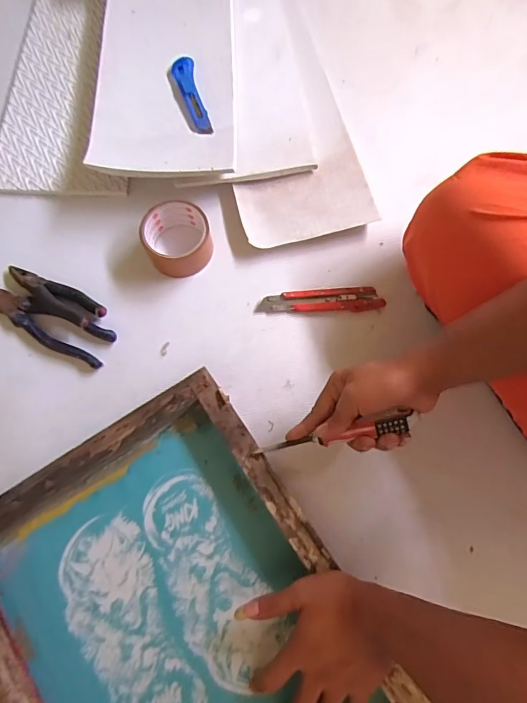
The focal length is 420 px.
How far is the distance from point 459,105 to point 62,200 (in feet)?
2.002

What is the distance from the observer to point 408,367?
40.0 cm

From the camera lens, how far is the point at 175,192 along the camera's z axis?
583mm

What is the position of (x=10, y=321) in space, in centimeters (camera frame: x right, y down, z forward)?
(-31.9, -3.8, 53.4)

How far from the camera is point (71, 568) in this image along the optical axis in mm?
473

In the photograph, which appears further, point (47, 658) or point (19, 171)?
point (19, 171)

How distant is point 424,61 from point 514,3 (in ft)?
0.592

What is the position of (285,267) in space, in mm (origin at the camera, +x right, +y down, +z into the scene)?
(29, -114, 574)

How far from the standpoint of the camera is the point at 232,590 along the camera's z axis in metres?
0.474

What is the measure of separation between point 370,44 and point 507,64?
0.718 feet

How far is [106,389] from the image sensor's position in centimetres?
52.9

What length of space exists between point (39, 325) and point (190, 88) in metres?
0.383

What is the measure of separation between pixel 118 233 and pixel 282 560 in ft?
1.537

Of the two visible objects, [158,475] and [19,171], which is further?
[19,171]

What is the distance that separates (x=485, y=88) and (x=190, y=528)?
2.527 feet

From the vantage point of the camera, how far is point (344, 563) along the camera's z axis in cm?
47.8

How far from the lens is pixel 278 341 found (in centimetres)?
55.3

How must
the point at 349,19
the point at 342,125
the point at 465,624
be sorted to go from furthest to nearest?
1. the point at 349,19
2. the point at 342,125
3. the point at 465,624

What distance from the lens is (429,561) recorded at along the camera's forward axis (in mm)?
480

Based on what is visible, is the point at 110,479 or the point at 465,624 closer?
the point at 465,624

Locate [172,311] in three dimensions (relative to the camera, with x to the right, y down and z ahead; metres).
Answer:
(-0.120, -0.052, 0.555)

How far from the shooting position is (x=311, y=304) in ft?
1.824

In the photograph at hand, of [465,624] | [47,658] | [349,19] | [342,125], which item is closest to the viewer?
[465,624]
